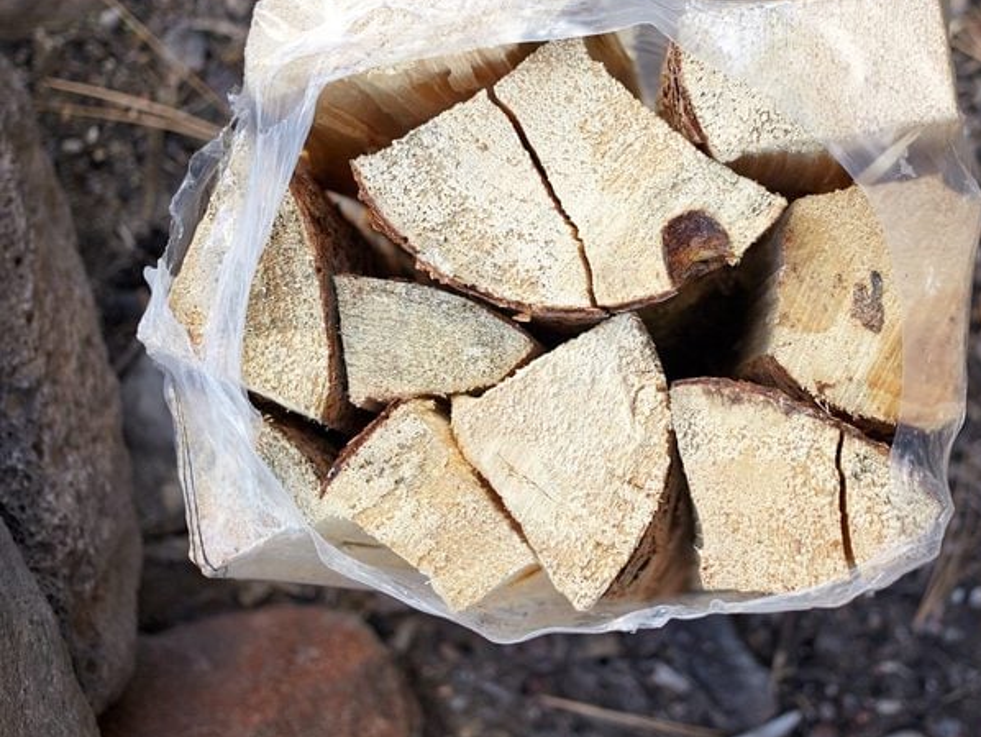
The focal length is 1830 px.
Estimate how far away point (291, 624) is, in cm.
99.6
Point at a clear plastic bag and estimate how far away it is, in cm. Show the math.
Location: (501, 9)
Endpoints: (153, 271), (973, 192)
Size in pixels = √((973 − 153)² + (271 − 192)²) = 824 px
Physical size ≈ 33.6 cm
Distance = focal length × physical size ÷ size in pixels = 1830 × 33.6 ÷ 824 = 74.6 cm
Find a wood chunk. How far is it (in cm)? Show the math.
Location: (584, 463)
Endpoints: (555, 352), (620, 595)
Size in pixels = √((620 − 555)² + (595 − 352)²) = 252 px
Physical size ≈ 9.9 cm
Distance = focal length × physical size ÷ size in pixels = 1830 × 9.9 ÷ 252 = 71.9 cm
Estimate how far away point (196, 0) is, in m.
1.04
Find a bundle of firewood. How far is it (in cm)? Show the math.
Location: (586, 327)
Endpoints: (179, 314), (960, 307)
Size in pixels = √((960 − 179)² + (314 − 307)²) = 781 px
Physical size ≈ 31.0 cm
Distance = focal length × physical size ÷ size in pixels = 1830 × 31.0 ÷ 781 = 72.6 cm
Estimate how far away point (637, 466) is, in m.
0.72
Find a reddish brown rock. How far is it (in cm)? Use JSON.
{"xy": [260, 731], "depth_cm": 92.2}
